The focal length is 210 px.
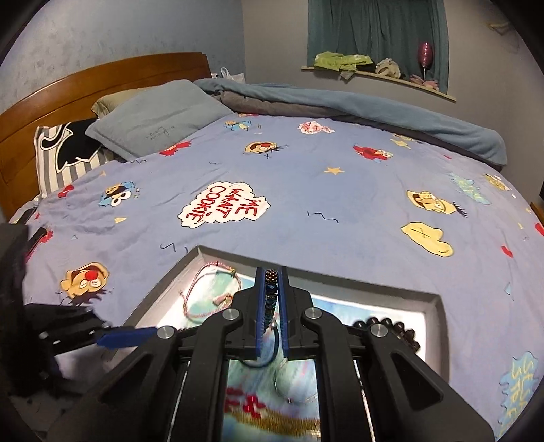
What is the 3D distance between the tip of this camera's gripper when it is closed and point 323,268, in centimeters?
13.8

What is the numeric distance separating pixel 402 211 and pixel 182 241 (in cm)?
38.2

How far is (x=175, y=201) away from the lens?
396 millimetres

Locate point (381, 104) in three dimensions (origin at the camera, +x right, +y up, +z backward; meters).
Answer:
(0.551, 0.579, -0.795)

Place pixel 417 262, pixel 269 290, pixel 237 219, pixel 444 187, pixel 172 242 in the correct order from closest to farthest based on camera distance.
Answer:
pixel 269 290
pixel 417 262
pixel 172 242
pixel 237 219
pixel 444 187

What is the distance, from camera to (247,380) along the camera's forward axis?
0.147 meters

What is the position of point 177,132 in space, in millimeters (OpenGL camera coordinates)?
(-369, 366, -733)

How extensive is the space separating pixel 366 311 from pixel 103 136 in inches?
39.12

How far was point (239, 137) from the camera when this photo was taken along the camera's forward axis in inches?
27.55

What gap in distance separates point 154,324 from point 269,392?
14.3cm

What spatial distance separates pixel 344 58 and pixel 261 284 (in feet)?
7.361

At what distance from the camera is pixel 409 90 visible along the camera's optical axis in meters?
1.373

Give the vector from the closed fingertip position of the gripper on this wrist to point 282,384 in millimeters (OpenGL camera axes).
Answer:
(11, -105, -14)

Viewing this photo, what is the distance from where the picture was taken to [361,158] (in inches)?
20.95

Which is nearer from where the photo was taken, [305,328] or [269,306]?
[305,328]

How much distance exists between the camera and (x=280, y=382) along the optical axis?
0.145 meters

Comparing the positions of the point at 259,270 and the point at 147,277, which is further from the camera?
the point at 147,277

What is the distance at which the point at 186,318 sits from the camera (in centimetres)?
20.1

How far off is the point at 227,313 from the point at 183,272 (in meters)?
0.183

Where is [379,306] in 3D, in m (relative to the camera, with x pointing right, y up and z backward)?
(0.117, -0.089, -0.188)

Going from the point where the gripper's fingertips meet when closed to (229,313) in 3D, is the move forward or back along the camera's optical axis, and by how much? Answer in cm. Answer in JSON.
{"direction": "back", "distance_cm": 5.1}

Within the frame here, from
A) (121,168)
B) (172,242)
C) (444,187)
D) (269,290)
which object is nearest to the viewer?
(269,290)

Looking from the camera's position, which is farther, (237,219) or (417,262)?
(237,219)

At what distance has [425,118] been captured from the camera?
2.301 ft

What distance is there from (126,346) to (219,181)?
0.380 metres

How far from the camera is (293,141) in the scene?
0.649m

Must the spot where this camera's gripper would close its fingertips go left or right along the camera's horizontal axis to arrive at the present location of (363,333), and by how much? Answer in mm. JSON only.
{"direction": "right", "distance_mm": 35}
